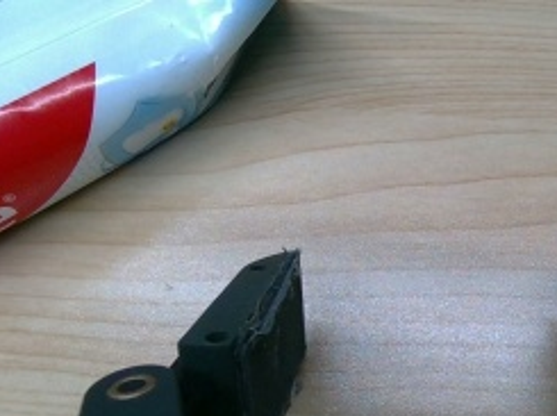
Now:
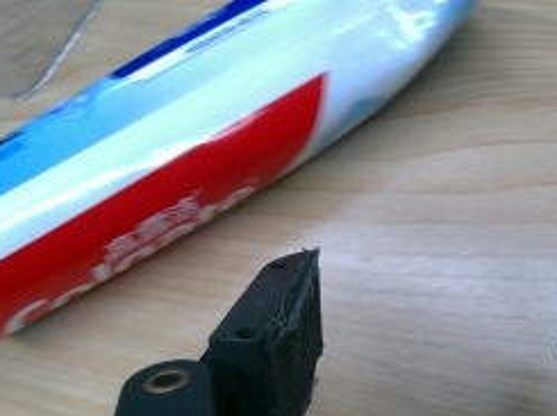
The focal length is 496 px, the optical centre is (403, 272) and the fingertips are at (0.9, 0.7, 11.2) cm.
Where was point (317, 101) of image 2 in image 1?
[89, 99]
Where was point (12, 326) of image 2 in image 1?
out of view
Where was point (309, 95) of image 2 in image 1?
[75, 91]
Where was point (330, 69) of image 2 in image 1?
[99, 60]
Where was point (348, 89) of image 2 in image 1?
[128, 86]
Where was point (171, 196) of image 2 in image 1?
out of view
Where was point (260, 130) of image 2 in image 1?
[6, 134]
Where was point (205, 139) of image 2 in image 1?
out of view
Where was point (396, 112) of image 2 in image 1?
[217, 120]
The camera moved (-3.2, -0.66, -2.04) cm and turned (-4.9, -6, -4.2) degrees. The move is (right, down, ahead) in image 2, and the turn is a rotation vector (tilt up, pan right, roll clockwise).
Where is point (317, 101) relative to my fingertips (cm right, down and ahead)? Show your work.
In image 1: (89, 99)
Lens distortion: small
Without the rotation = (89, 99) rotated by (4.9, 6, 4.2) degrees = (162, 41)
Disparity in x = 162 - 317 = -155 px
Pixels from centre = 162 - 403 = -241 px
Depth = (focal length · move right - pixels from centre · move ahead) / disparity = (496 · (-3.2) - (-241) · (-2.04)) / (-155) = (-1587.2 - 491.64) / (-155) = -2078.84 / (-155) = 13.4 cm
Right of the camera = (x - centre x) · depth / focal length = (317 - 403) · 13.4 / 496 = -2.3 cm
Down from the camera = (y - centre y) · depth / focal length = (101 - 272) · 13.4 / 496 = -4.6 cm
From the fingertips = (right, down, depth) - fingertips = (-2.3, -4.6, 13.4) - (0.9, 0.7, 11.2) = (-3.2, -5.3, 2.2) cm
Between the fingers? no
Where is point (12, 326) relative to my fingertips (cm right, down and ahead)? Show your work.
In image 1: out of view, so can't triangulate
Depth by eye ≈ 12.3 cm
Right of the camera = (x - centre x) · depth / focal length = (12 - 403) · 12.3 / 496 = -9.7 cm
Down from the camera = (y - centre y) · depth / focal length = (326 - 272) · 12.3 / 496 = 1.3 cm
From the fingertips = (right, down, depth) - fingertips = (-9.7, 1.3, 12.3) - (0.9, 0.7, 11.2) = (-10.6, 0.6, 1.1) cm
Between the fingers? no
